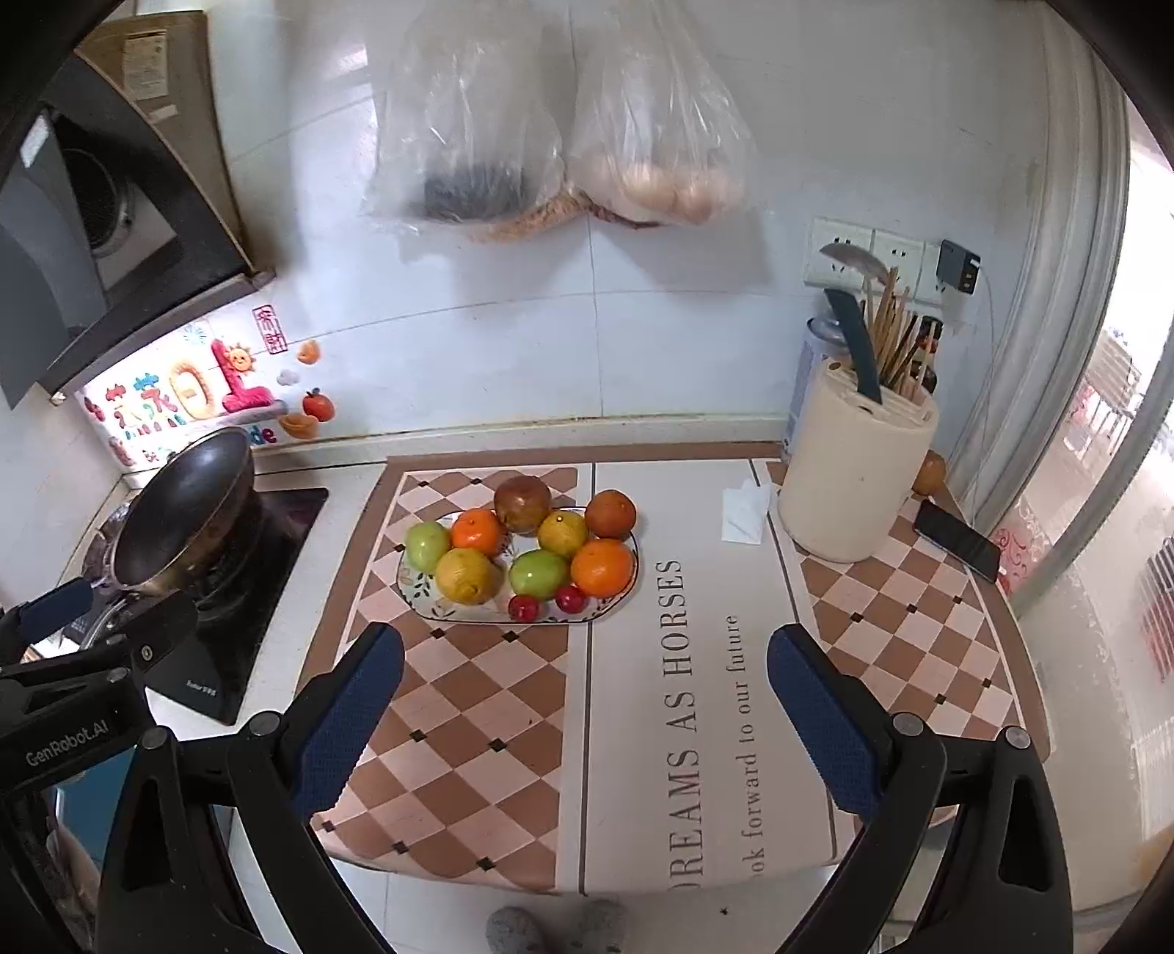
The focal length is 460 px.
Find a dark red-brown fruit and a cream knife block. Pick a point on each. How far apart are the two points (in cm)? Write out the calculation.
Dark red-brown fruit: pixel (522, 503), depth ≈ 50.1 cm
Cream knife block: pixel (855, 478), depth ≈ 41.1 cm
Gap across the image ≈ 35.2 cm
Depth gap = 50.1 − 41.1 = 9.0 cm
Distance = √(gap across the image² + depth gap²) = √(35.2² + 9.0²) = 36.3 cm
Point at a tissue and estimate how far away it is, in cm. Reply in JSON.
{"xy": [745, 514], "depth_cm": 53.8}
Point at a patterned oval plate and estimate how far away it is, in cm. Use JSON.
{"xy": [470, 613], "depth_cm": 47.8}
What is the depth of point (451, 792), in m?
0.350
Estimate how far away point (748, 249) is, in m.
0.461
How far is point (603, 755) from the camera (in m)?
0.374
